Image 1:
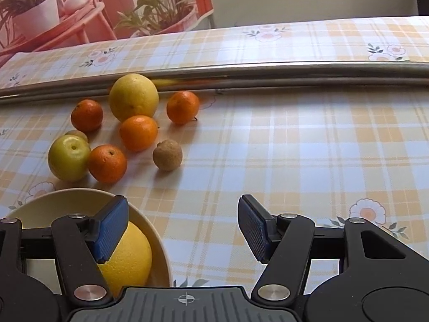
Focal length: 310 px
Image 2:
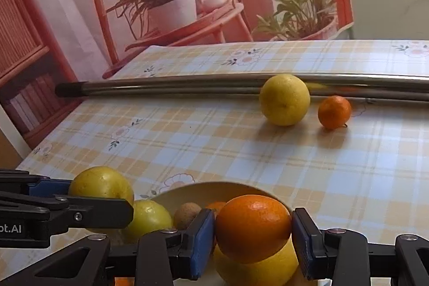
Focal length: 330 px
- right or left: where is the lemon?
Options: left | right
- right
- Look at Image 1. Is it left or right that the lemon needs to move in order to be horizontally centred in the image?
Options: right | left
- right
